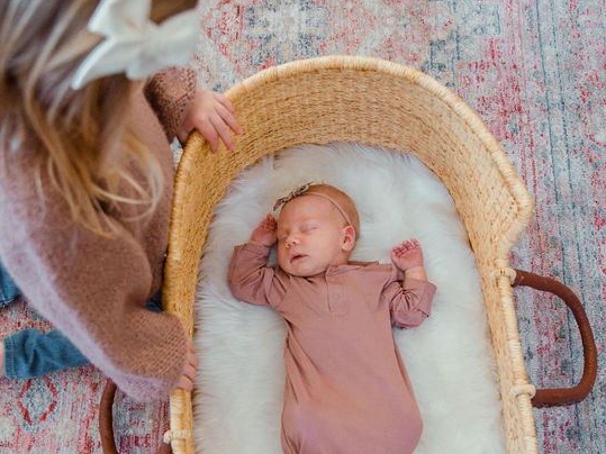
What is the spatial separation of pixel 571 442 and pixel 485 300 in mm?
276

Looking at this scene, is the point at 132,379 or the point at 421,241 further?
the point at 421,241

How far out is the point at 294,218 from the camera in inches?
46.9

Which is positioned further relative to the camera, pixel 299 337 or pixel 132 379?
pixel 299 337

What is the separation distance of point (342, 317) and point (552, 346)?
0.39m

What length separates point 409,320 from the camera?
1154 mm

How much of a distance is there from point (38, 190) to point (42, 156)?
1.3 inches

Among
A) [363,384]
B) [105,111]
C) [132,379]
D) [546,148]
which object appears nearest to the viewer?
[105,111]

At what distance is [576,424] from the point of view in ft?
3.97

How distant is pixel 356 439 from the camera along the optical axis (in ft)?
3.40

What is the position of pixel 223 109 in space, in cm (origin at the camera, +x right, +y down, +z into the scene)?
(-12, -17, 109)

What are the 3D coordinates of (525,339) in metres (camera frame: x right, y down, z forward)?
(0.38, 0.19, 1.26)

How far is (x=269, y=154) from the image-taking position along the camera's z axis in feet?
4.34

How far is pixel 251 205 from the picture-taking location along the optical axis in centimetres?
128

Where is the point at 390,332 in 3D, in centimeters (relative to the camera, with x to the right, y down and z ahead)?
(14, 16, 114)

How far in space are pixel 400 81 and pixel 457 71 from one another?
1.04 feet

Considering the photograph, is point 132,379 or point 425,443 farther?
point 425,443

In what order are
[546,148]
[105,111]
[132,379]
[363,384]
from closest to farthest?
[105,111], [132,379], [363,384], [546,148]

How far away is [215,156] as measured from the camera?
3.79 feet

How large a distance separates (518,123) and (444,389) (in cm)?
54

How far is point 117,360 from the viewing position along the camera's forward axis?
0.85 meters

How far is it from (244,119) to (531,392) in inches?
23.3

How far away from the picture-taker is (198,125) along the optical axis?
1079mm
